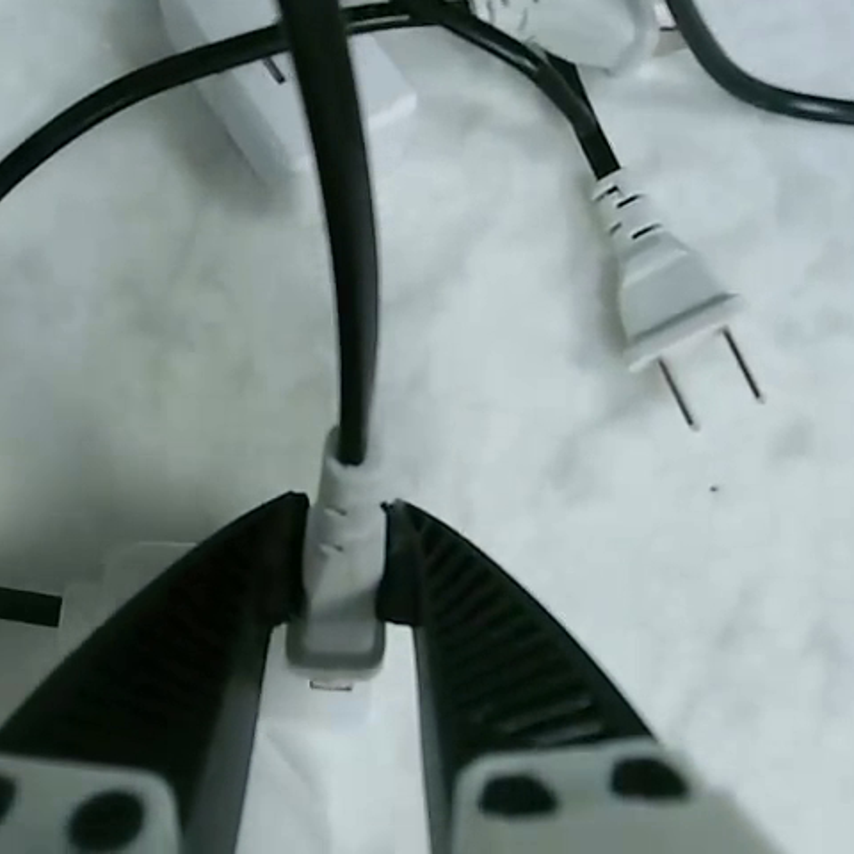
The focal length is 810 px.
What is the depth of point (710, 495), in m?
0.145
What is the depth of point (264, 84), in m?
0.128
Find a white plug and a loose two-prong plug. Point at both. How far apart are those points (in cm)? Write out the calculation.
White plug: at (338, 577), depth ≈ 12.3 cm
Loose two-prong plug: at (668, 294), depth ≈ 13.9 cm
Offset in the image plane ≈ 7.2 cm
Depth offset = 13.9 - 12.3 = 1.6 cm
Distance = sqrt(offset in the image plane^2 + depth offset^2) = sqrt(7.2^2 + 1.6^2) = 7.4 cm
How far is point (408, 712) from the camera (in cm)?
14.3
